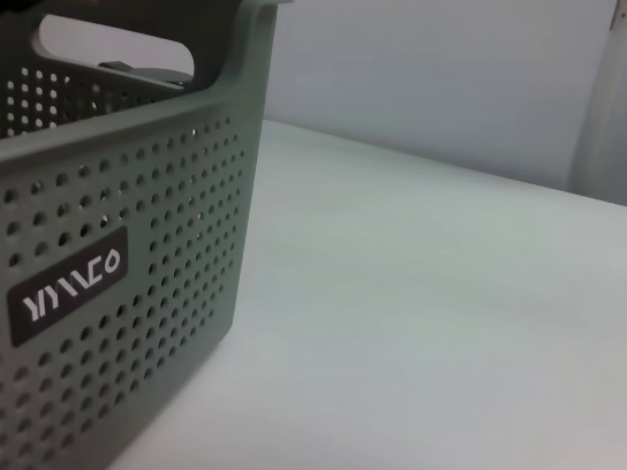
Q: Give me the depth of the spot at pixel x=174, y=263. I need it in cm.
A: 30.4
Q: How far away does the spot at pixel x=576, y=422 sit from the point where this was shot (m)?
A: 0.384
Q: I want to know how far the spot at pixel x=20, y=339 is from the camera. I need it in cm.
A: 22.3
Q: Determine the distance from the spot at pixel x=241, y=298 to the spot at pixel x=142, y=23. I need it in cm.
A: 17.8
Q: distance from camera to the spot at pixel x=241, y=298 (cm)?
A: 45.8
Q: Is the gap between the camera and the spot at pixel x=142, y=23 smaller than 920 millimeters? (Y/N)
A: Y
